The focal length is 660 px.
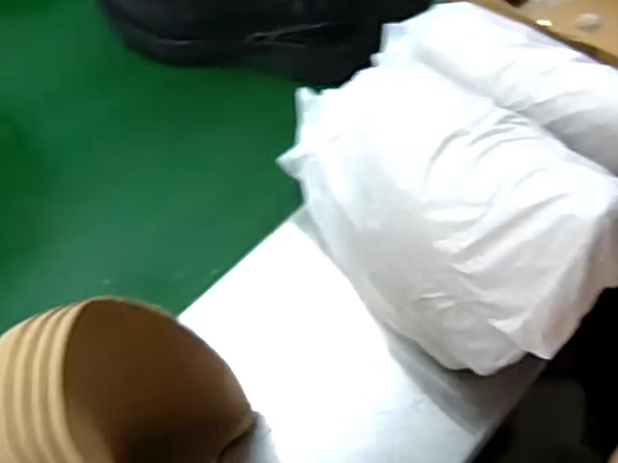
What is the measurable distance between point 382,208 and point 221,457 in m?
0.20

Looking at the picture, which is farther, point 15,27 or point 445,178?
point 15,27

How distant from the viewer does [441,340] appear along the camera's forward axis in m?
0.43

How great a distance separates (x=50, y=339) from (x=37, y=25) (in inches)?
21.53

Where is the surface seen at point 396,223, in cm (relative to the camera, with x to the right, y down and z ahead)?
(5.6, -0.5, 40.7)

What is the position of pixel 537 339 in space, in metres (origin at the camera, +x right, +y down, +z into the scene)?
(0.129, 0.060, 0.360)

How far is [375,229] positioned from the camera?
16.83 inches

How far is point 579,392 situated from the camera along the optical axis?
977mm

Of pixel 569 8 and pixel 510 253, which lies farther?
pixel 569 8

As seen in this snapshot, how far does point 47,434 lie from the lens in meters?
0.32

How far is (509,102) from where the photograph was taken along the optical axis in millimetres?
445

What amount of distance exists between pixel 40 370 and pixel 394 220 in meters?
0.20

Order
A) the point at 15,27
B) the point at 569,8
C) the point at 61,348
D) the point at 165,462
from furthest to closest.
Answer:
the point at 15,27 > the point at 569,8 > the point at 165,462 > the point at 61,348

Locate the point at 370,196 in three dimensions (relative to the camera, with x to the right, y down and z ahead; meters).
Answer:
(0.041, -0.023, 0.421)

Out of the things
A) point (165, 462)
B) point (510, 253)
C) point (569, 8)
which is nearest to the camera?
point (510, 253)

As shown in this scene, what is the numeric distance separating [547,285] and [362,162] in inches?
5.52

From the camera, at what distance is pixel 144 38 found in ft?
2.36

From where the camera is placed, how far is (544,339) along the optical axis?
1.177 feet

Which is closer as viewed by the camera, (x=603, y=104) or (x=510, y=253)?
(x=510, y=253)

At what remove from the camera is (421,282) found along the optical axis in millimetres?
406

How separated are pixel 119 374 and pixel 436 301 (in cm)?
19.3

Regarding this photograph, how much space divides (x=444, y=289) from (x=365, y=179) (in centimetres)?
8.5

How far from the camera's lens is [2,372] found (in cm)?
32.7
